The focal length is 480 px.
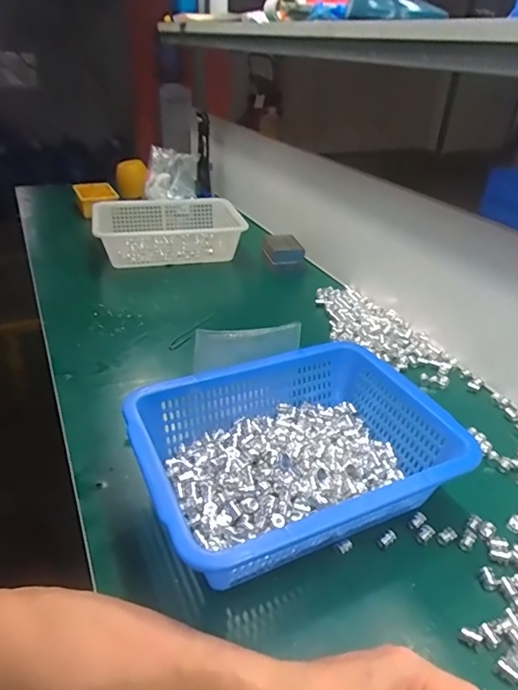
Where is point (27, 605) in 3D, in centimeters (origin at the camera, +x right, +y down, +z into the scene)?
(-16.4, 18.5, 34.3)

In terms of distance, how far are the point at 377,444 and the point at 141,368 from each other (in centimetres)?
35.5

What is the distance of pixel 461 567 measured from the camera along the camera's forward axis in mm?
458

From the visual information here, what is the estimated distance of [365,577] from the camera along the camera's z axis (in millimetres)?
445

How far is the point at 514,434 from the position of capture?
62.7 cm

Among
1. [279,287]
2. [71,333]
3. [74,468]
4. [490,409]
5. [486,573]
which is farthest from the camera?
[279,287]

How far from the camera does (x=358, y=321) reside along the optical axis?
84.5 cm

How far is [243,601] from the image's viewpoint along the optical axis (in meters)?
0.428

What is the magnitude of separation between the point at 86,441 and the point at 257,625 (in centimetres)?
28.7

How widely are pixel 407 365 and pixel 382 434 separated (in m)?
0.204

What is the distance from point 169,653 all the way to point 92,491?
0.227m

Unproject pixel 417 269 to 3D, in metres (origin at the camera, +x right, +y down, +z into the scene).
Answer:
(0.283, -0.135, 0.860)

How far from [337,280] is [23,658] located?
83.1cm

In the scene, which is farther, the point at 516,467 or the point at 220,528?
the point at 516,467

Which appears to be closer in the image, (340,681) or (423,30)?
(340,681)

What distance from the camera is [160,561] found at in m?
0.440

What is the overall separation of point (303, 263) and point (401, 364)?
37.0cm

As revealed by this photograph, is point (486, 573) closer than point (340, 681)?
No

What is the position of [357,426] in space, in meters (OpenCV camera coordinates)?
(0.119, 0.098, 0.581)

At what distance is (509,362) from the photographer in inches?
28.48

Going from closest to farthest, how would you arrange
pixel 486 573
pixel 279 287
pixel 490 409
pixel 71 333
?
pixel 486 573, pixel 490 409, pixel 71 333, pixel 279 287

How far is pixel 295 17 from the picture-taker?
877 mm

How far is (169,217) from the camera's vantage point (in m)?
1.181
